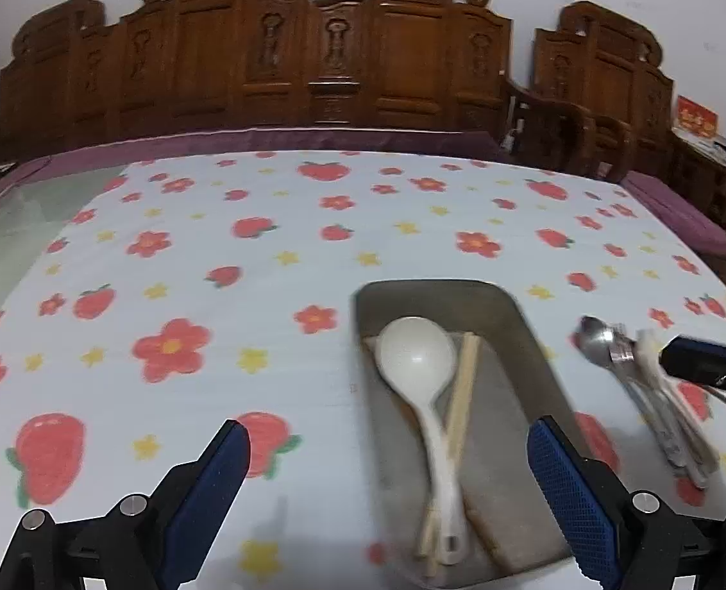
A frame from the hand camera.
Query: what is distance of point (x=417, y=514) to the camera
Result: 0.203 m.
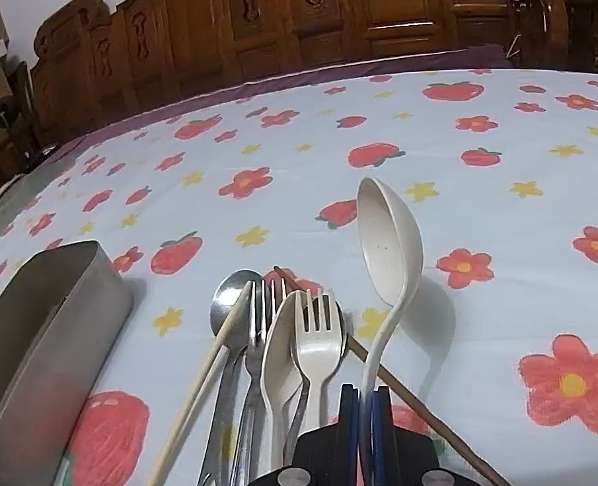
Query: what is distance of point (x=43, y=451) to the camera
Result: 0.192 m.
